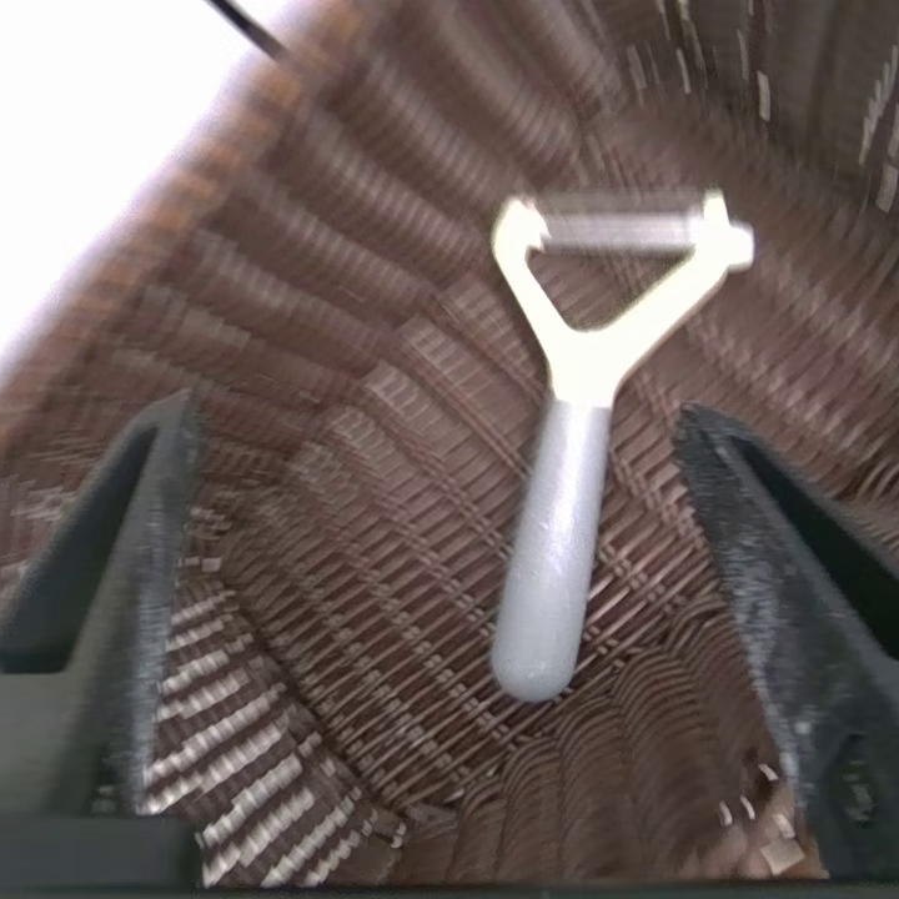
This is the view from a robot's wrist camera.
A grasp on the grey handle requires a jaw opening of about 22 millimeters.
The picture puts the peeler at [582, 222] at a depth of 256 millimeters.
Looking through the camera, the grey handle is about 223 millimeters away.
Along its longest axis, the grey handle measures 84 millimeters.
